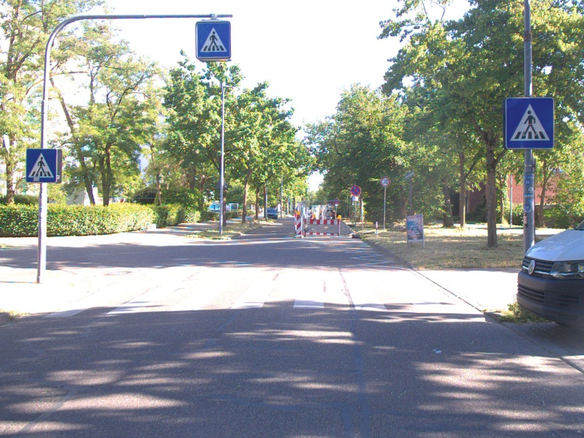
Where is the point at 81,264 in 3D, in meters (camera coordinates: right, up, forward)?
(-6.24, -1.30, 19.41)

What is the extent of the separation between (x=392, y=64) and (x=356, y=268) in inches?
239

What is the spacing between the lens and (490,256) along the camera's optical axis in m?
18.3

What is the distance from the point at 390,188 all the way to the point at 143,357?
123ft

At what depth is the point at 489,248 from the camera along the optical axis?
66.7 feet

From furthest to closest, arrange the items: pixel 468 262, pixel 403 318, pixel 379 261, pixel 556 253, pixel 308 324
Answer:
pixel 379 261, pixel 468 262, pixel 403 318, pixel 308 324, pixel 556 253

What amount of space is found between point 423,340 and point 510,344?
3.35 ft

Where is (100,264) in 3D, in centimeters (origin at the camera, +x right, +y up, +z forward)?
(-567, -129, 1932)

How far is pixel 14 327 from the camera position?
31.2 feet

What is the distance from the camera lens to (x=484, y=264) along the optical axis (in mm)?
17143

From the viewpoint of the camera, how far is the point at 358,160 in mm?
43754

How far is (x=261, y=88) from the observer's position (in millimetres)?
46399

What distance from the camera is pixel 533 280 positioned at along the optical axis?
778 centimetres

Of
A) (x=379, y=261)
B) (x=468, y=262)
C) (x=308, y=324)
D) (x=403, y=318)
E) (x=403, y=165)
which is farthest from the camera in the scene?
(x=403, y=165)

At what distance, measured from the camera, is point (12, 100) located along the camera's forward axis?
4447 cm

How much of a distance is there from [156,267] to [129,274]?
1567 millimetres

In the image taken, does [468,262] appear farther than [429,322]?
Yes

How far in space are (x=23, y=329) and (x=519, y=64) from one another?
16.6m

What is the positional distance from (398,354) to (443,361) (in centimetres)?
54

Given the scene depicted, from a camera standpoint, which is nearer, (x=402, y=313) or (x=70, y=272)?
(x=402, y=313)

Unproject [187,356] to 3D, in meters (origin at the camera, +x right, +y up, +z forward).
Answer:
(-1.09, -1.36, 6.76)

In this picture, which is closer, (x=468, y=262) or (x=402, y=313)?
(x=402, y=313)

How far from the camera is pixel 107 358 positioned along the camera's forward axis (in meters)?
6.93
